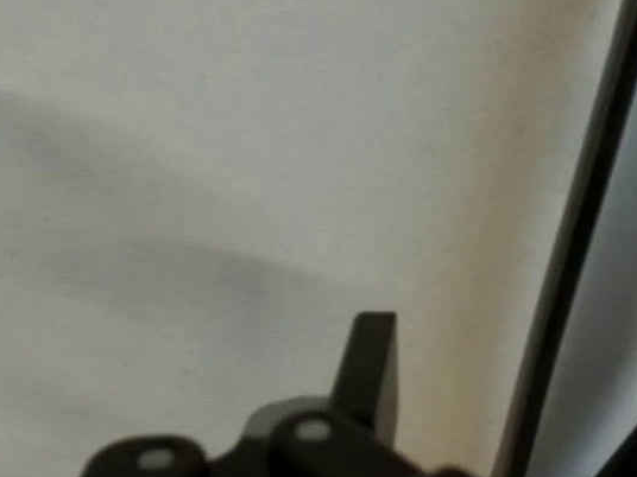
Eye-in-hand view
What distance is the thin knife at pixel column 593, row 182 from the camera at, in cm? Roughly 17.9 cm from the viewpoint.
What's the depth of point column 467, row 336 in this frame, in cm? Close to 19.1 cm.
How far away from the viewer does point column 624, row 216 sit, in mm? Close to 181 mm.
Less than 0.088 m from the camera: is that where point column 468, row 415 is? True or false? false
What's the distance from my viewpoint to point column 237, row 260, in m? 0.190 m from the camera.
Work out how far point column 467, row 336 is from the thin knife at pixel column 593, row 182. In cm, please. That's roughly 4.4 cm.
